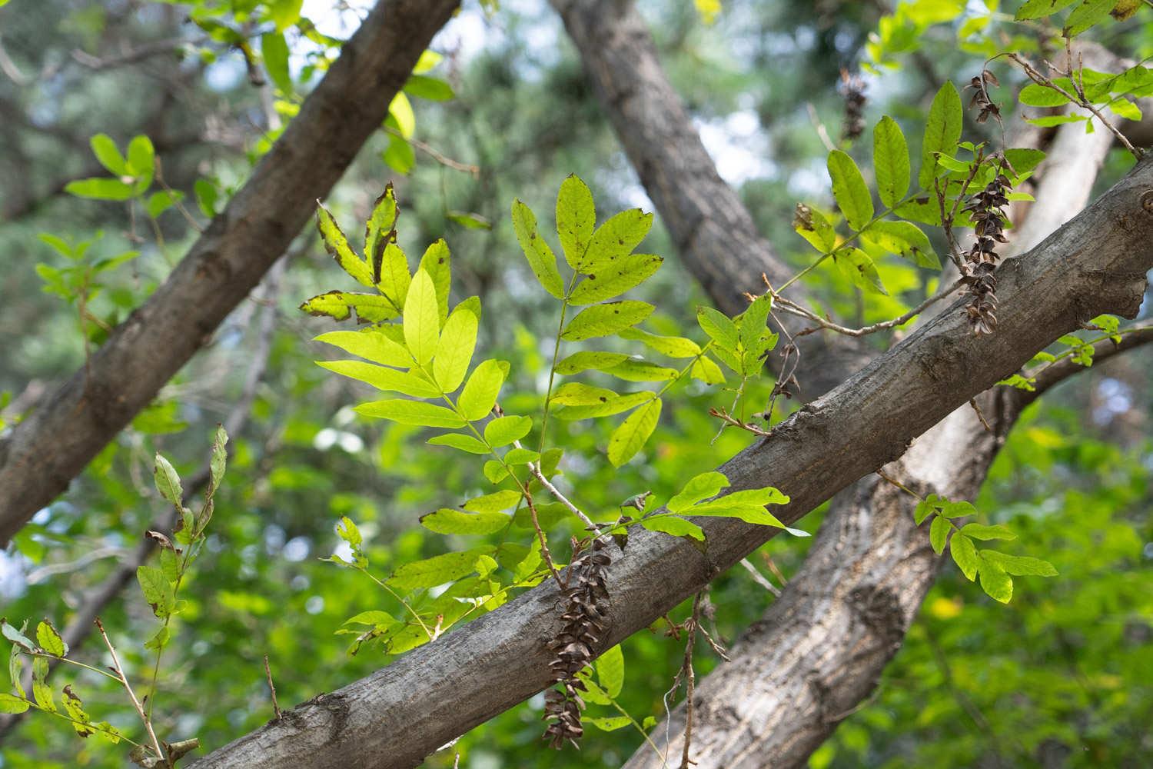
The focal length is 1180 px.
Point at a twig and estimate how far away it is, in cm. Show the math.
Location: (864, 329)
Edge pixels: (781, 308), (961, 285)
Apparent size = sqrt((961 - 781)^2 + (308 - 285)^2) = 181 px
Real size: about 13.4 cm
Depth = focal length * real size / apparent size = 1180 * 13.4 / 181 = 87.4 cm
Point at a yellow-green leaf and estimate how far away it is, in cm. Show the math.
Location: (422, 318)
Edge pixels: (421, 270), (422, 364)
Apparent size = sqrt((422 - 421)^2 + (364 - 270)^2) = 94 px
Real size: about 6.1 cm
Depth = focal length * real size / apparent size = 1180 * 6.1 / 94 = 76.6 cm
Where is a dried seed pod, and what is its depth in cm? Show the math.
Location: (576, 642)
Edge pixels: (557, 748), (599, 538)
Apparent size = sqrt((599 - 557)^2 + (748 - 538)^2) = 214 px
Real size: about 13.8 cm
Depth = focal length * real size / apparent size = 1180 * 13.8 / 214 = 76.1 cm
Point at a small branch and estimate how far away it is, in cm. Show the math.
Location: (1074, 99)
Edge pixels: (1010, 53), (1144, 154)
Apparent size = sqrt((1144 - 1010)^2 + (154 - 53)^2) = 168 px
Real size: about 12.2 cm
Depth = focal length * real size / apparent size = 1180 * 12.2 / 168 = 85.7 cm
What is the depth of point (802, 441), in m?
0.82
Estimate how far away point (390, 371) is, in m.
0.77
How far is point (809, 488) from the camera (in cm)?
81.7
